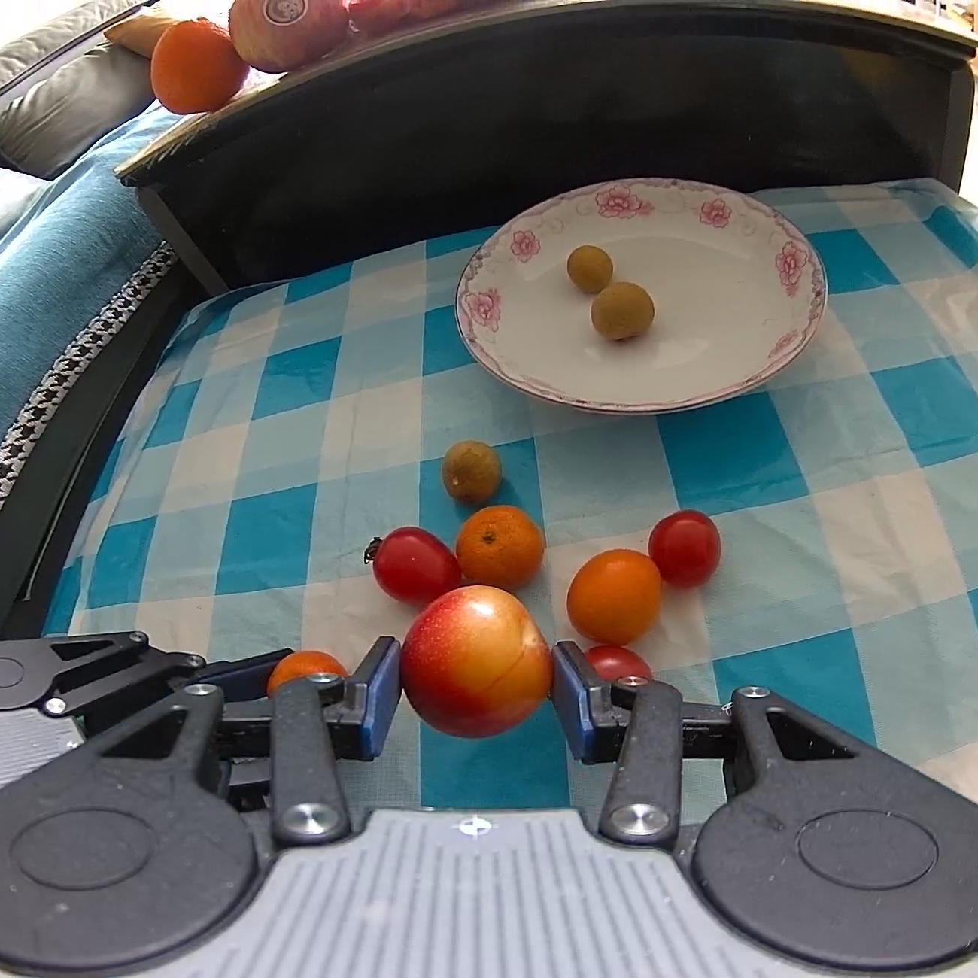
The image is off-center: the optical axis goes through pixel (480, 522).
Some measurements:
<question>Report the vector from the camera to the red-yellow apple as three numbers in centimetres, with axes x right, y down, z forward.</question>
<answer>[0.0, 3.2, 12.7]</answer>
